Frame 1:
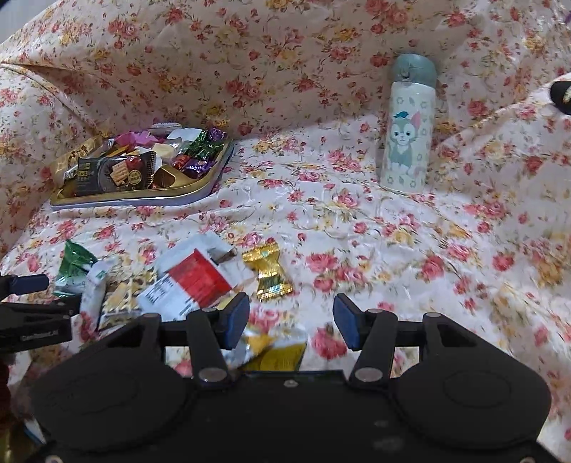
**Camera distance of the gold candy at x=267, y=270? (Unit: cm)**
23.0 cm

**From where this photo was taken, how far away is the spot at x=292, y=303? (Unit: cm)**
21.4 cm

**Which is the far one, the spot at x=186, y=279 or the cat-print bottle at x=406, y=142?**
the cat-print bottle at x=406, y=142

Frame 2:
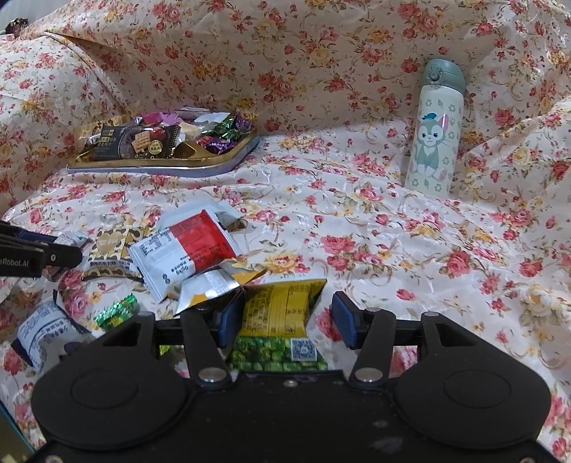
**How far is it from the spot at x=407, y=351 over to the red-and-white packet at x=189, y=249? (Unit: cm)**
16.1 cm

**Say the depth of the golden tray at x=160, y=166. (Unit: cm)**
28.4 cm

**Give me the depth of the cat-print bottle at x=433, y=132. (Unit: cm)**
28.6 cm

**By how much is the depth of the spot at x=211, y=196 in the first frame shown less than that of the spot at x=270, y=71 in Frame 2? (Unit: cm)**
5.4 cm

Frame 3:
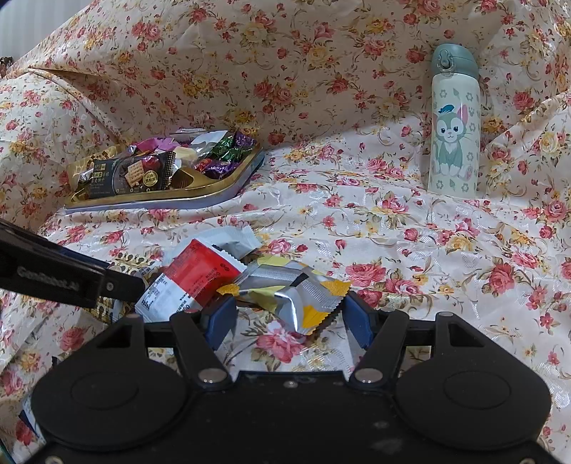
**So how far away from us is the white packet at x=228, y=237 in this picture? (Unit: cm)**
20.0 cm

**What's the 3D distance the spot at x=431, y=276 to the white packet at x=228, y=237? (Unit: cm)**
15.4 cm

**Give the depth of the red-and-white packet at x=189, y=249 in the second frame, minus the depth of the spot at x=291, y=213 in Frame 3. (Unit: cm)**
-6.5 cm

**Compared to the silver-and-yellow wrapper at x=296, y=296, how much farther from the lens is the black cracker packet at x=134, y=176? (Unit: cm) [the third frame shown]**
13.6 cm

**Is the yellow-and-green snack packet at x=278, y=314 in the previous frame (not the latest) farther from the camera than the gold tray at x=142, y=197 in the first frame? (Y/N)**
N

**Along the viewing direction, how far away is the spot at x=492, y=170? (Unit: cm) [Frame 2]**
26.8 cm

